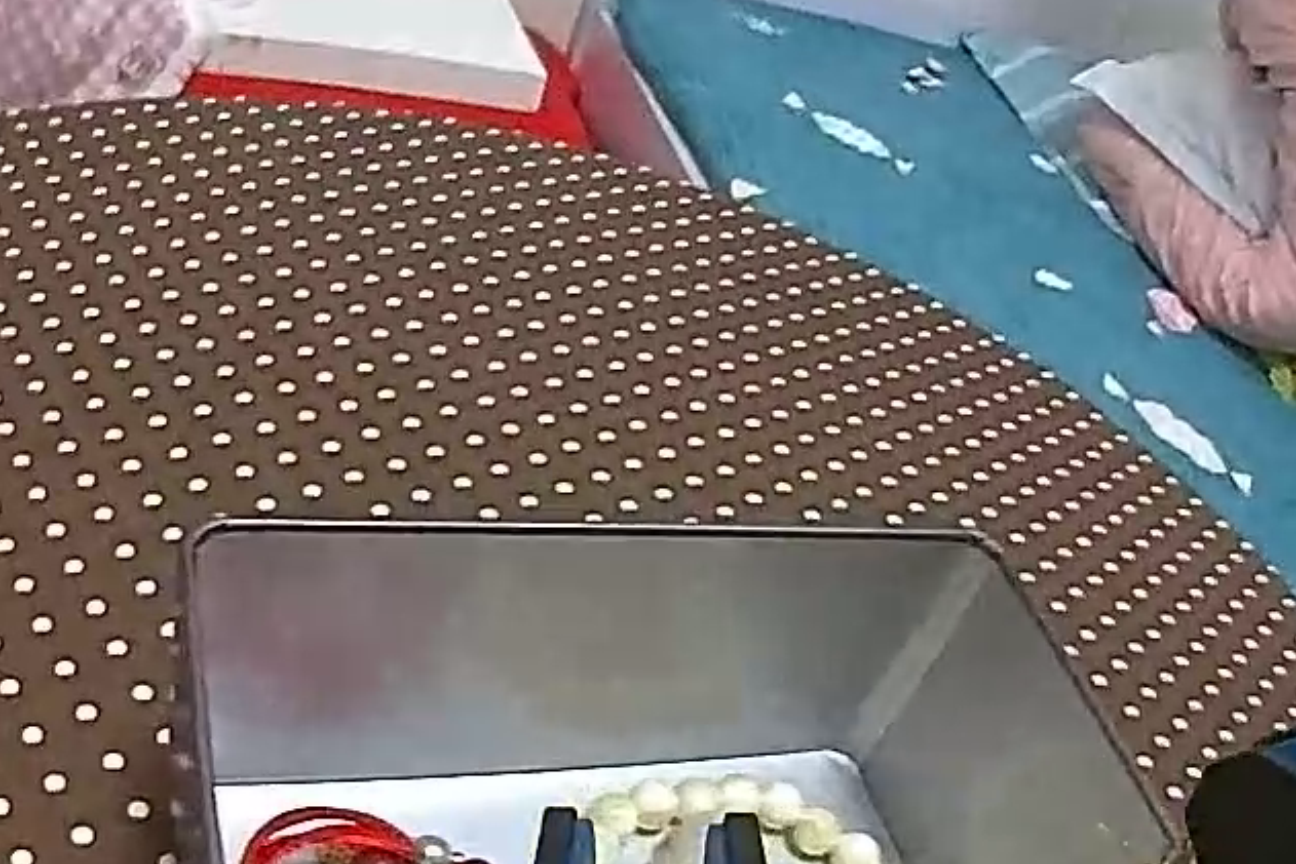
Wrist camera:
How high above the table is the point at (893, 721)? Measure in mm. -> Its height is 23 millimeters.
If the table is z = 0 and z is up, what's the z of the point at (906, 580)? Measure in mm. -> Its height is 58 millimeters.
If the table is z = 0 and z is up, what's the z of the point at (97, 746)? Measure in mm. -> Its height is 0 millimeters.
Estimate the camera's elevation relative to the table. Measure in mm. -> It's 193 millimeters up.
